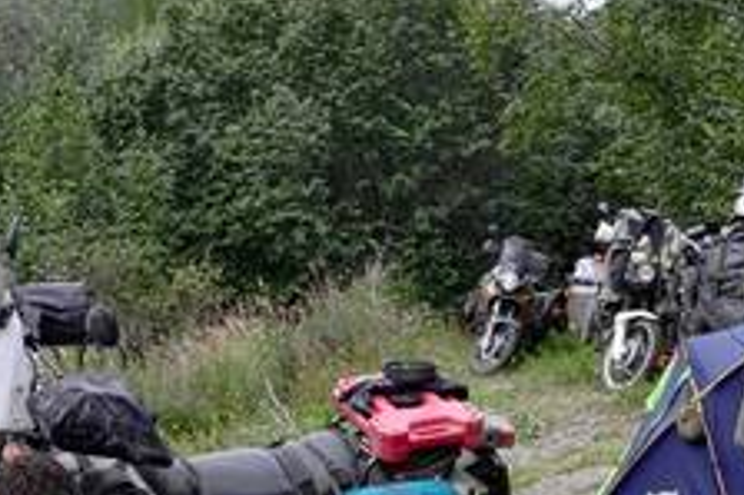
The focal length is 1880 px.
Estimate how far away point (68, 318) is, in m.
4.973
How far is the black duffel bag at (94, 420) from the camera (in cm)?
478.1
